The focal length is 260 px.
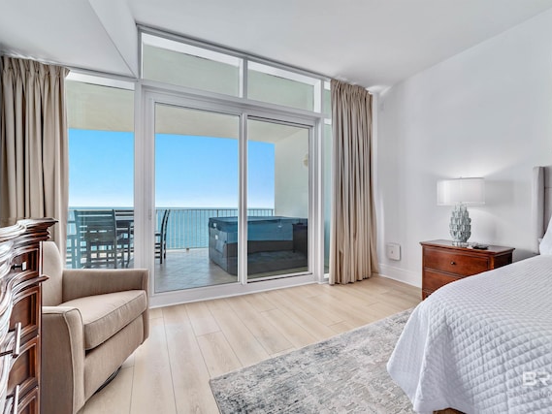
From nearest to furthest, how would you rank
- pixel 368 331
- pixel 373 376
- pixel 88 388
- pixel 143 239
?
pixel 88 388 → pixel 373 376 → pixel 368 331 → pixel 143 239

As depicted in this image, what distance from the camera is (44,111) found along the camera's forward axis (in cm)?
218

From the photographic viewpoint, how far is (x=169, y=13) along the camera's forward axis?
230 cm

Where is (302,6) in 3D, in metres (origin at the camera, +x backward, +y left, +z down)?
(-2.18, -0.22, -1.71)

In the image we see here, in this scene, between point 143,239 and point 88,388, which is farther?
point 143,239

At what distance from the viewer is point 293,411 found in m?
1.29

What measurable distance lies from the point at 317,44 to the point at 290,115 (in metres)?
0.85

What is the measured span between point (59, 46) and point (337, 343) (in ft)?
10.2

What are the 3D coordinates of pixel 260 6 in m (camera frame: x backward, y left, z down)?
(-2.19, 0.13, -1.71)

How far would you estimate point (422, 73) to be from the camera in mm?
3245

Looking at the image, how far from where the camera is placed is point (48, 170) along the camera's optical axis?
2.20 m

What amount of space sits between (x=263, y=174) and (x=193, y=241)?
1.18m

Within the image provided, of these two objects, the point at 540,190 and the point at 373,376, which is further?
the point at 540,190

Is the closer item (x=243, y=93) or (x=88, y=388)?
(x=88, y=388)

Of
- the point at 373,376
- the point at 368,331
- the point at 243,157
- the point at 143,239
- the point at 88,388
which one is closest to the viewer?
the point at 88,388

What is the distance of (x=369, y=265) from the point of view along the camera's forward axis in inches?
144

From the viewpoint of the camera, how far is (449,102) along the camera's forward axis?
2.97 meters

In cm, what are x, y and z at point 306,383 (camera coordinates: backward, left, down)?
(-149, -17, 102)

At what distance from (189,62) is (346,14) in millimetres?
1650

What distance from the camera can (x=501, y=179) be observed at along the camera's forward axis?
2555 mm

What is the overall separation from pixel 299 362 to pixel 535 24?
3515mm

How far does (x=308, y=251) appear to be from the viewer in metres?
3.53

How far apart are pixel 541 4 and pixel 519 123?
3.18 feet
